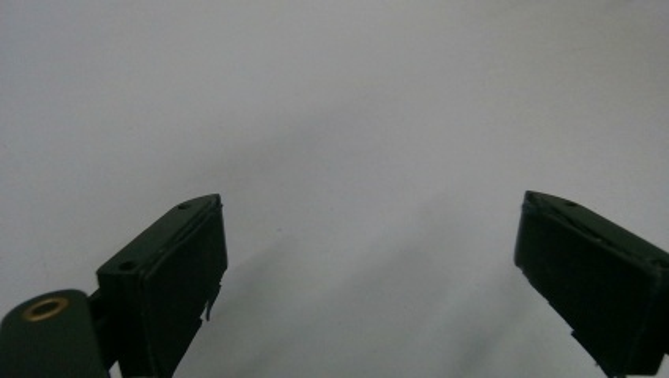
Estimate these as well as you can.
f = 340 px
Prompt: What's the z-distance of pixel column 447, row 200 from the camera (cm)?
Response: 13.9

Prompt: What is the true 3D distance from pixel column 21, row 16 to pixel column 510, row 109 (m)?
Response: 0.272

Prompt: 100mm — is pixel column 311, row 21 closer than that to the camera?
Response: no

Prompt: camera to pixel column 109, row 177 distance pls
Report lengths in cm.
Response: 13.8

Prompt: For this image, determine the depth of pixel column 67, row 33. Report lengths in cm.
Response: 18.7

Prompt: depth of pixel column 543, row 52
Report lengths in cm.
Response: 19.8

